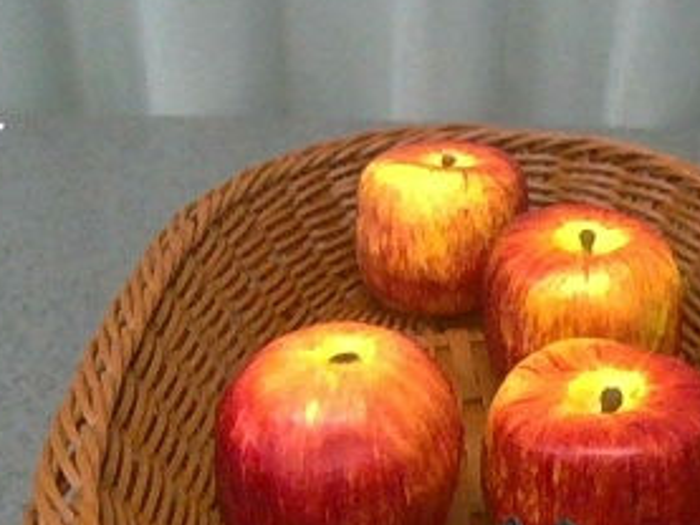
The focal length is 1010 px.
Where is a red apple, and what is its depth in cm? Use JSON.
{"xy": [435, 208], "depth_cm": 37.6}
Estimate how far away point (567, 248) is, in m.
0.330
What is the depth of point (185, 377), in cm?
32.3
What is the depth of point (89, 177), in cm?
57.5
